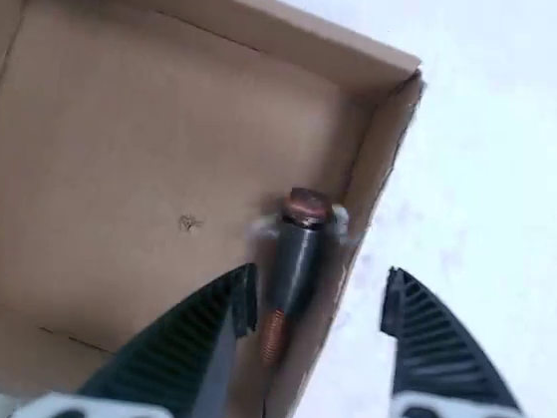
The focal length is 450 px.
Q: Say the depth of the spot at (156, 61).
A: 185 mm
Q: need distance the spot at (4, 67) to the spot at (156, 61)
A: 60 mm
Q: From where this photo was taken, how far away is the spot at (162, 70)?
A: 186 mm
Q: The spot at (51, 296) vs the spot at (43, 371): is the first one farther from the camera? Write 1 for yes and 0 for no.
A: 1
